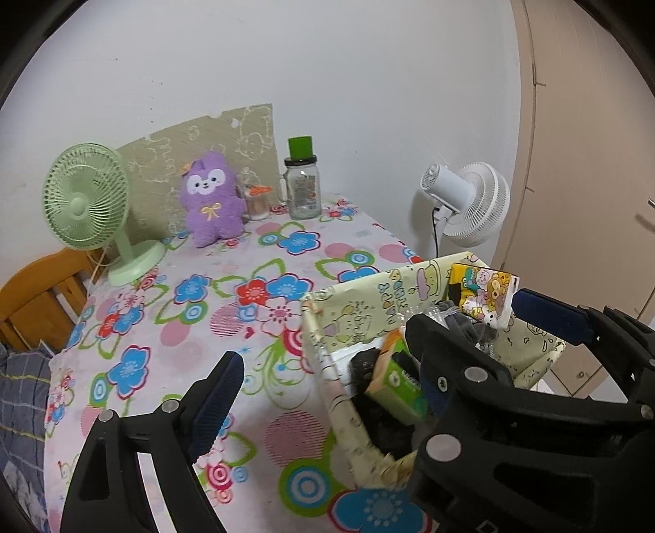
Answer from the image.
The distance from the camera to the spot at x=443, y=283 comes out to 25.1 cm.
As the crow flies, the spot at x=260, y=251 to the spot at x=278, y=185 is 25.8 cm.
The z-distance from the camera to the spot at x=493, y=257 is 113.5 cm.
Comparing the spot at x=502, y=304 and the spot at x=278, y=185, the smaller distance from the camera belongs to the spot at x=502, y=304.
